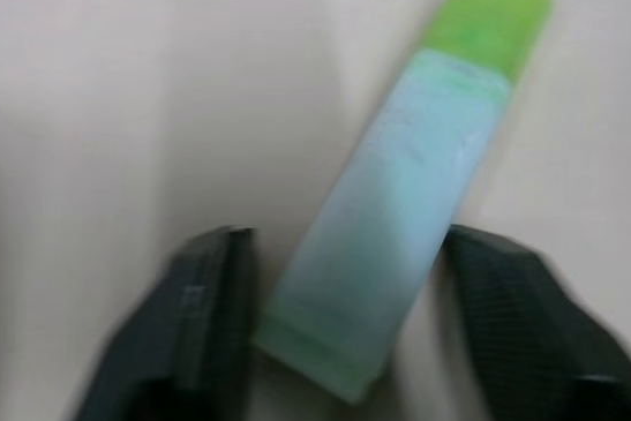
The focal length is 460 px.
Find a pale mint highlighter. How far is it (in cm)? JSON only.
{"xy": [351, 283], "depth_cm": 8.1}
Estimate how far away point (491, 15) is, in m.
0.102
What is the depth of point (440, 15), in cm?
10.6
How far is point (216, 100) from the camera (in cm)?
11.8
